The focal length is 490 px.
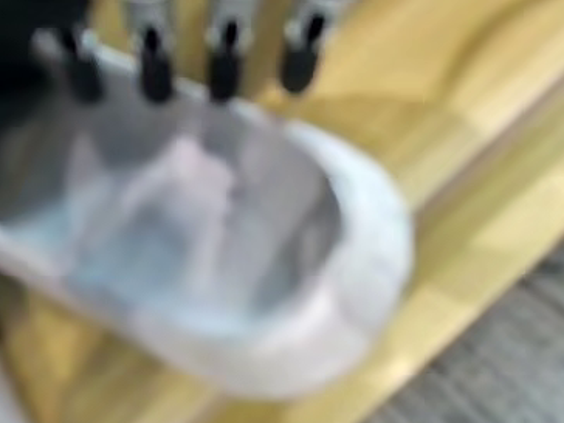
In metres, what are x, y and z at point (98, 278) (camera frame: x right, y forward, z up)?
(-0.055, 0.143, -0.020)

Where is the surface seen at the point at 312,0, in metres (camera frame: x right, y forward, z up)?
(0.008, 0.124, 0.054)

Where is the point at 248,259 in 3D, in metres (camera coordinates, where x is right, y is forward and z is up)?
(-0.010, 0.147, -0.014)

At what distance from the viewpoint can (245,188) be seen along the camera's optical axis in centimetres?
15.5

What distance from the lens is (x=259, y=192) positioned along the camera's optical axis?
15.4 centimetres

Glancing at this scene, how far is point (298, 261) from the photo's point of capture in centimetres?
14.3

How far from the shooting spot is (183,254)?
0.493 ft

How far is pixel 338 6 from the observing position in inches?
5.01

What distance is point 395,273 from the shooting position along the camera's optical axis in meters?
0.143

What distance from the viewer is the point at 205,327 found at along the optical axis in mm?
138

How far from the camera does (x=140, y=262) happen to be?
148mm

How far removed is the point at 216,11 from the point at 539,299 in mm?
420

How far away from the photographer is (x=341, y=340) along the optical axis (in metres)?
0.140
